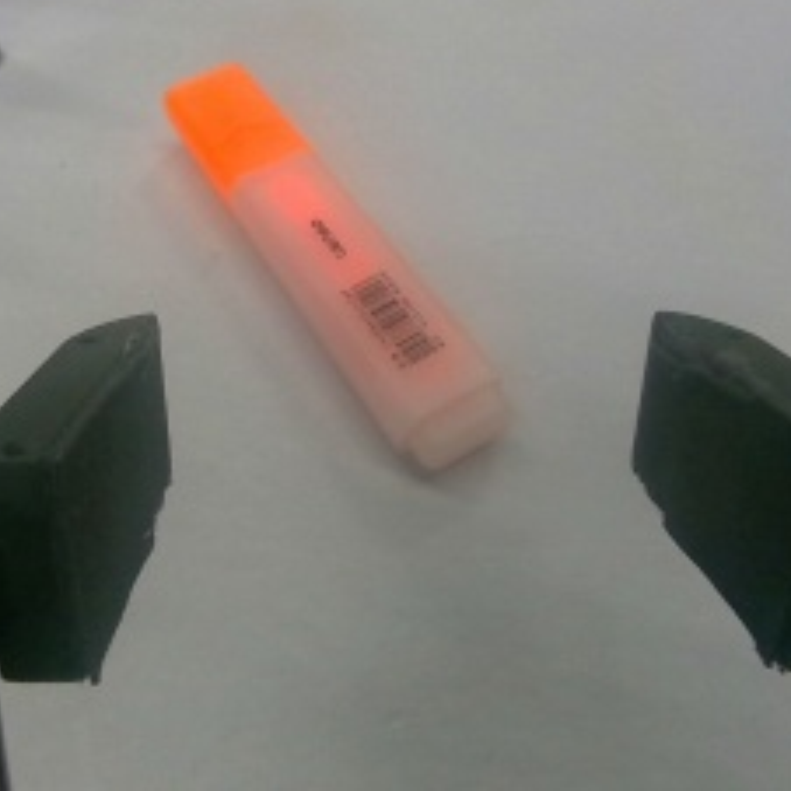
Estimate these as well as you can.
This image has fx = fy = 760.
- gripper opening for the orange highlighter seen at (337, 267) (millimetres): 24
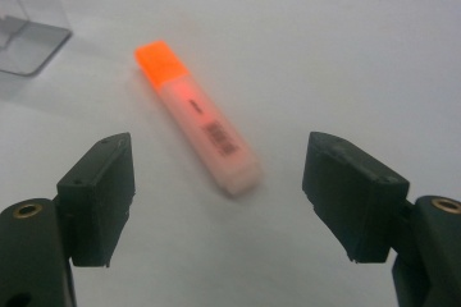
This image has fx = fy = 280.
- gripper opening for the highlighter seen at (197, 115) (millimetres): 22
